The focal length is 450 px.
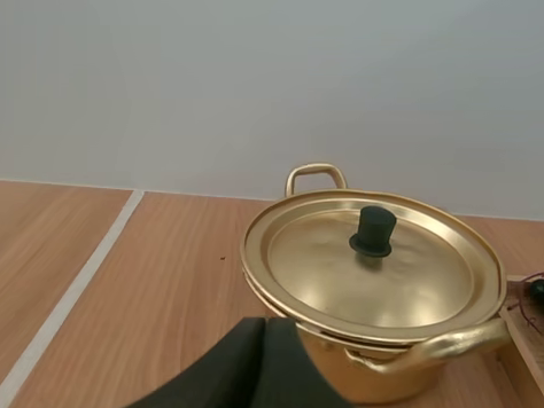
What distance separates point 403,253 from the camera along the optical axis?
0.28 m

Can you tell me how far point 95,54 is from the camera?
0.44 m

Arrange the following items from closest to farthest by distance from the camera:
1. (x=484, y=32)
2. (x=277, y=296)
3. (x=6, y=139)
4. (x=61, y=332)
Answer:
(x=277, y=296) < (x=61, y=332) < (x=484, y=32) < (x=6, y=139)

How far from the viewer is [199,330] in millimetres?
320

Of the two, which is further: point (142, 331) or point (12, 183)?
point (12, 183)

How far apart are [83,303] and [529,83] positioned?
445 mm

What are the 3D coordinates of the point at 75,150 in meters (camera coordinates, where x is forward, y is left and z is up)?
(0.487, 0.204, 0.055)

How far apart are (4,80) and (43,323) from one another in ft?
0.85

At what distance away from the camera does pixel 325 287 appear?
256 millimetres

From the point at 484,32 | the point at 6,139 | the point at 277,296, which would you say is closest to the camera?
the point at 277,296

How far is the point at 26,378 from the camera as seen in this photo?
28.0 cm

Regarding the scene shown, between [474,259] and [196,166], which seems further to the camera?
[196,166]

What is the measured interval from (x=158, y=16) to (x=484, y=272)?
0.35 metres

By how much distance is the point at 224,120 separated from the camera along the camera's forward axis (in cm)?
46.0

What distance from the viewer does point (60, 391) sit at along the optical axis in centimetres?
27.2

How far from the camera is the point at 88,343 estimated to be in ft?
1.00

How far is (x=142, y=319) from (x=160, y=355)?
0.04m

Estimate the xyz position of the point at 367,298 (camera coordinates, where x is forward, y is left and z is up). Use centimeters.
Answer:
(24.5, -5.4, -5.3)

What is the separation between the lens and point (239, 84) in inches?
17.37

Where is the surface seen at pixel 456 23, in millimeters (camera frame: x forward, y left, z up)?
(399, -169, 166)

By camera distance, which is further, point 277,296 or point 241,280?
point 241,280

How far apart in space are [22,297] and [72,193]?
172 mm

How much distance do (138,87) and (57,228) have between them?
15.3 cm
